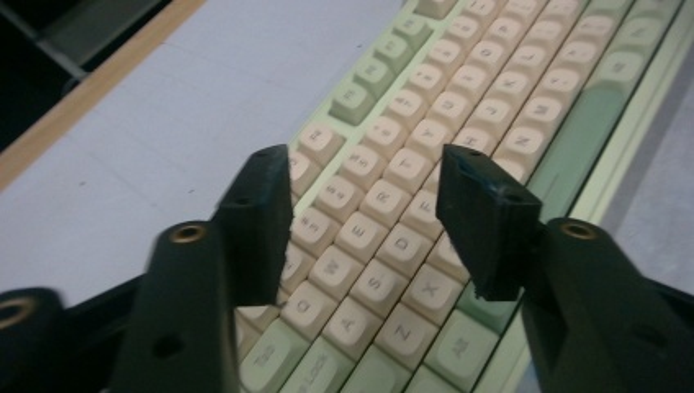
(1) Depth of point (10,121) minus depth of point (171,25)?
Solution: Approx. 89.3 cm
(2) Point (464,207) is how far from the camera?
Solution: Approx. 9.3 cm
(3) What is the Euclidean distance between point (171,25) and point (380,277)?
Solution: Approx. 36.1 cm
